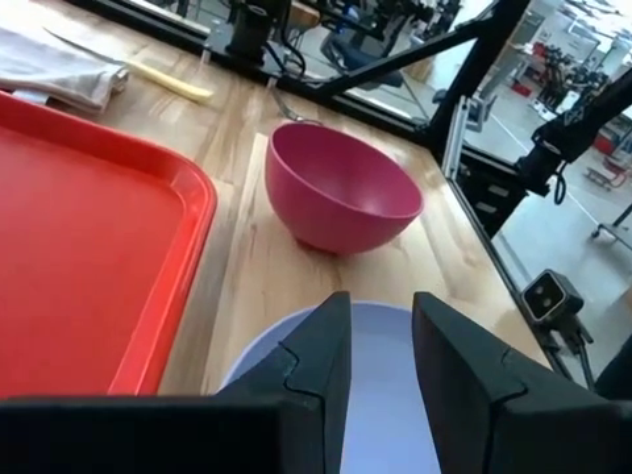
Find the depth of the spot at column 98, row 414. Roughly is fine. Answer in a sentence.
Looking through the camera, the spot at column 98, row 414 is about 4 centimetres away.
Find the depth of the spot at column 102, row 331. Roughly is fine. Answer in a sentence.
Looking through the camera, the spot at column 102, row 331 is about 25 centimetres away.
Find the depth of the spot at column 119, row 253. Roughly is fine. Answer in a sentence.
Looking through the camera, the spot at column 119, row 253 is about 30 centimetres away.
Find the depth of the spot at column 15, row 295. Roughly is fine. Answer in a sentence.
Looking through the camera, the spot at column 15, row 295 is about 25 centimetres away.
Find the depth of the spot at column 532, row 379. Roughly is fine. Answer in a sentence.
Looking through the camera, the spot at column 532, row 379 is about 6 centimetres away.
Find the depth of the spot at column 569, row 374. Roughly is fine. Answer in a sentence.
Looking through the camera, the spot at column 569, row 374 is about 40 centimetres away.
